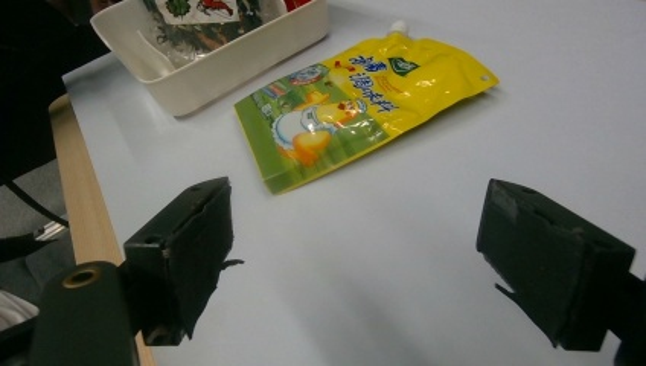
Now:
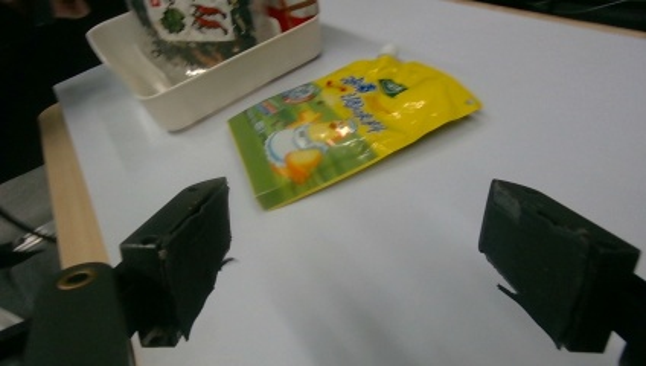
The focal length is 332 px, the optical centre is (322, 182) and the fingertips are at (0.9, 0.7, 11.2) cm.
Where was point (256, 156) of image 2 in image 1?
[263, 139]
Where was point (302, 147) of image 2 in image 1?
[310, 128]
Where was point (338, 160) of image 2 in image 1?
[348, 142]
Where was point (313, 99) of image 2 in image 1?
[320, 80]
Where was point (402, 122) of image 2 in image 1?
[415, 101]
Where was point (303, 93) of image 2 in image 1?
[310, 75]
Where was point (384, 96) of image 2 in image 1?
[395, 75]
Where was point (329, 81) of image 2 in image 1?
[338, 61]
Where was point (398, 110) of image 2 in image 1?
[410, 89]
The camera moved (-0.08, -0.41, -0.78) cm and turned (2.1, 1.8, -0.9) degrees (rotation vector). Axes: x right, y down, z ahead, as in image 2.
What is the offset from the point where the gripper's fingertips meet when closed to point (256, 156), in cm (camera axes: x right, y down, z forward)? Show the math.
Match in image 1: (263, 139)
Lens distortion: small
Without the rotation = (263, 139) rotated by (-2.1, -1.8, 0.9) degrees = (253, 150)
Shift in y = 150 - 156 = -6 px, too small to triangulate
Depth by eye ≈ 27.7 cm
Right of the camera = (x - centre x) * depth / focal length = (256 - 322) * 27.7 / 332 = -5.5 cm
Down from the camera = (y - centre y) * depth / focal length = (156 - 182) * 27.7 / 332 = -2.2 cm
Offset = (right, down, depth) - fingertips = (-5.5, -2.2, 27.7) - (0.9, 0.7, 11.2) = (-6.4, -2.9, 16.5) cm
Between the fingers? no
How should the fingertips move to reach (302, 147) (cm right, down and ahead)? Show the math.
Match in image 1: (310, 128)
Lens distortion: small
Without the rotation = (310, 128) rotated by (-2.1, -1.8, 0.9) degrees = (300, 140)
Shift in y = 140 - 147 = -7 px, too small to triangulate
Depth by eye ≈ 26.9 cm
Right of the camera = (x - centre x) * depth / focal length = (302 - 322) * 26.9 / 332 = -1.6 cm
Down from the camera = (y - centre y) * depth / focal length = (147 - 182) * 26.9 / 332 = -2.8 cm
Offset = (right, down, depth) - fingertips = (-1.6, -2.8, 26.9) - (0.9, 0.7, 11.2) = (-2.5, -3.5, 15.7) cm
Between the fingers? no
